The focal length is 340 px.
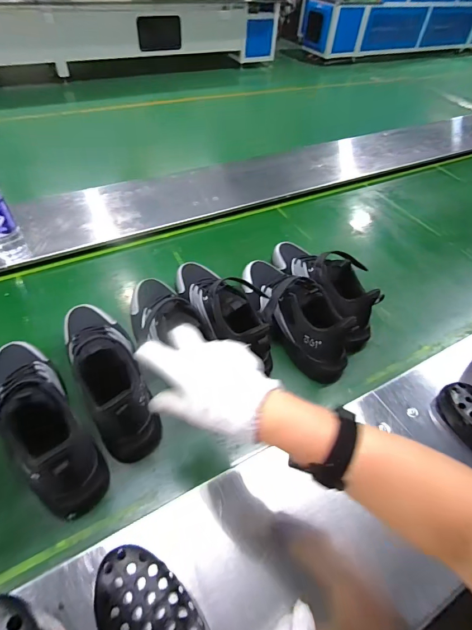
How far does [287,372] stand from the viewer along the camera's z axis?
2.027 ft

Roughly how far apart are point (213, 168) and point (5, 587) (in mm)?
1020

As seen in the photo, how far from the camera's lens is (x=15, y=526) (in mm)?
451

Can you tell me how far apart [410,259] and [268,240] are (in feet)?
1.217

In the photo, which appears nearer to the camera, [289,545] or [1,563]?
[1,563]

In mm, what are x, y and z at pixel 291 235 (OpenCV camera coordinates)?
(150, -216, 921)

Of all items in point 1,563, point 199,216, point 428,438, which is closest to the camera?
point 1,563

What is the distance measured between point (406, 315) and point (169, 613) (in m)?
0.652

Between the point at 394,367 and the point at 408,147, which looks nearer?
the point at 394,367

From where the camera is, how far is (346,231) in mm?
910

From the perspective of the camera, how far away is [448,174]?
1280 mm

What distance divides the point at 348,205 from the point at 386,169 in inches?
14.04

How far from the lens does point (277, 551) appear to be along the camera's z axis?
57.2cm

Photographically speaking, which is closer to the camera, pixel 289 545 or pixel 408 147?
pixel 289 545

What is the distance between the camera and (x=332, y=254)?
0.673 m

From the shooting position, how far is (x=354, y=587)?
1.719ft

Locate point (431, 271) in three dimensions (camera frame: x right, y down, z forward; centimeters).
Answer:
(49.7, -11.2, 87.9)

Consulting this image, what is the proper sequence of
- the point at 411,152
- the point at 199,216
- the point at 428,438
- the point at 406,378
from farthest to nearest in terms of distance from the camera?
the point at 411,152 → the point at 199,216 → the point at 406,378 → the point at 428,438

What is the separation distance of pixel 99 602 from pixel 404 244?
0.948 m

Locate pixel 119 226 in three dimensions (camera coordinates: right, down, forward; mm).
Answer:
(-292, -224, 854)

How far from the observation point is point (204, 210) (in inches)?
36.97

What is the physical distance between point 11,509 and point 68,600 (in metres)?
0.147

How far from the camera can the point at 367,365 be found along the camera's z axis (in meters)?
0.647
